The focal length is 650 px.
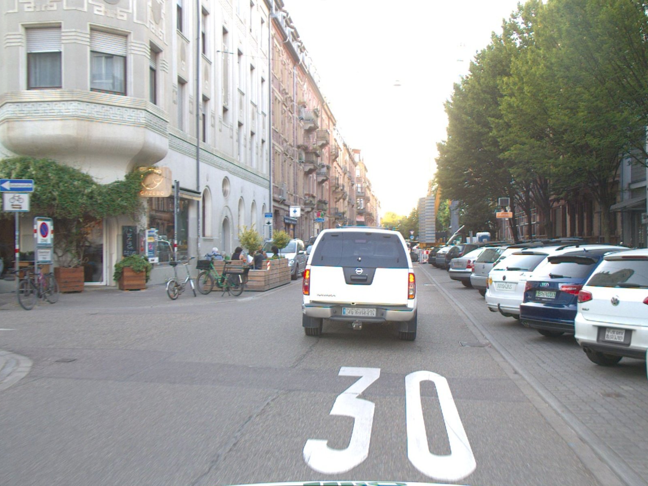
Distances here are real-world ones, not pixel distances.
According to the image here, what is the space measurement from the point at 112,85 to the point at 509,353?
47.9ft

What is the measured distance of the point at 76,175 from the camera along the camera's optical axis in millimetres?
18208

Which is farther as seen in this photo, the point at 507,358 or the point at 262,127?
the point at 262,127

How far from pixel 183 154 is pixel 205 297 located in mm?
9081

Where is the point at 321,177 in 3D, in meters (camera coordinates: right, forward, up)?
(-0.22, 66.14, 6.30)

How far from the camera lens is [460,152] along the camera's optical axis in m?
36.1

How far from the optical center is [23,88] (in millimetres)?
18288

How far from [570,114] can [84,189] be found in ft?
51.3

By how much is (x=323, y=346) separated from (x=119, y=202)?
11307mm

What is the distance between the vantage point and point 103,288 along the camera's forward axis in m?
19.7

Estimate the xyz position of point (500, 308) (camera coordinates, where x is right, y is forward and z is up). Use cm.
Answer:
(340, 1263, -120)

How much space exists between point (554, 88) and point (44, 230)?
1533cm

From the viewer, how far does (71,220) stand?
62.8 feet

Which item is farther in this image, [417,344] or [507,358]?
[417,344]

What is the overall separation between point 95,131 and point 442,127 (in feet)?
91.7

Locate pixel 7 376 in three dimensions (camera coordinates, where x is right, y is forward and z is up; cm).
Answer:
(-355, 732, -142)

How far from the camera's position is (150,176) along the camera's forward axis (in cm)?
1989

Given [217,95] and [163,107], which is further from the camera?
[217,95]

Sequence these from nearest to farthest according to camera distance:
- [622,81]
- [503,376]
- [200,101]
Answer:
[503,376] < [622,81] < [200,101]

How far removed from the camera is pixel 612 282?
7661 mm

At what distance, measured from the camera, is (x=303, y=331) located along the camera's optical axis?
11.1m

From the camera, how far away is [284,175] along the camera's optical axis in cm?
4809

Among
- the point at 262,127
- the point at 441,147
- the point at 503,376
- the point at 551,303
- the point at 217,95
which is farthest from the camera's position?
the point at 441,147
